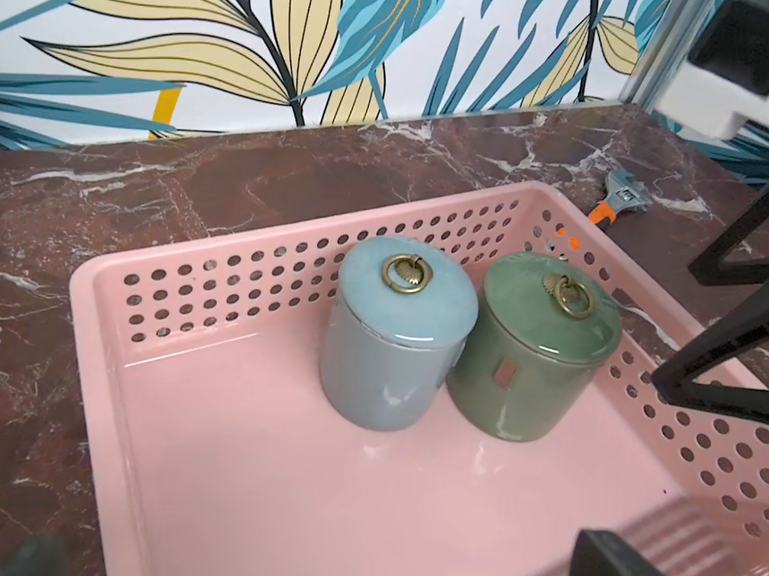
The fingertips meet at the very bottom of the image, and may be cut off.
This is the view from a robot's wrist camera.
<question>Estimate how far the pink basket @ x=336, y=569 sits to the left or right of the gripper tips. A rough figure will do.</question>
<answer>right 1 cm</answer>
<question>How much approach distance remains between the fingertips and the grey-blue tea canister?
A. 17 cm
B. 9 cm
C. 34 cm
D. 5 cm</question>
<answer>A. 17 cm</answer>
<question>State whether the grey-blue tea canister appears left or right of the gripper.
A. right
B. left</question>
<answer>A. right</answer>
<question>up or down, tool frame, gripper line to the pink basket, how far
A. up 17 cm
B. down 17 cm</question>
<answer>B. down 17 cm</answer>
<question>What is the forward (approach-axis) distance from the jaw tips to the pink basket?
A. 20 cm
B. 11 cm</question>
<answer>B. 11 cm</answer>
